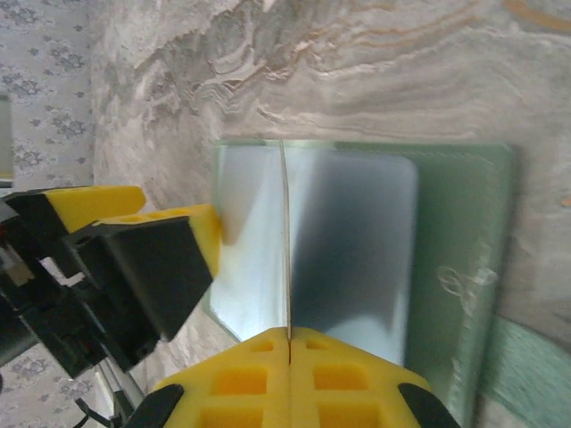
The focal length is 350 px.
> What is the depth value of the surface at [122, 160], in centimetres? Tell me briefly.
Roughly 40.5 cm from the viewpoint.
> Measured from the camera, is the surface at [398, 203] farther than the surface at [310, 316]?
no
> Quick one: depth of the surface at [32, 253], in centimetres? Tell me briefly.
Its depth is about 17.8 cm.
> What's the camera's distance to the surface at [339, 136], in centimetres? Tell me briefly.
Somewhere near 12.7 cm.
